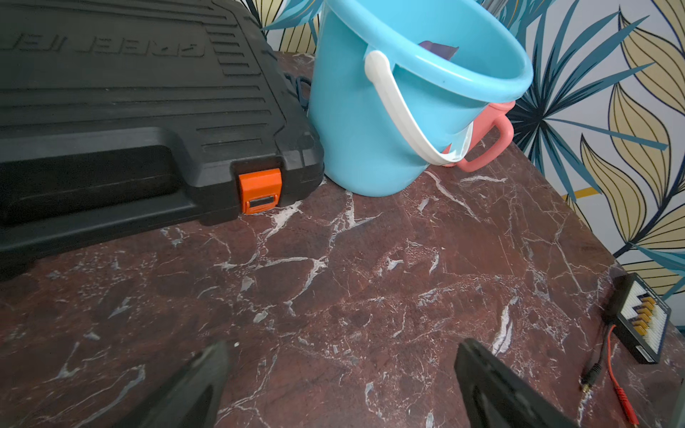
offset fingertips→the bucket near (x=398, y=101), gripper frame, all three axes -> Right 1.6 inches, up 3.0 inches, forward 4.8 inches
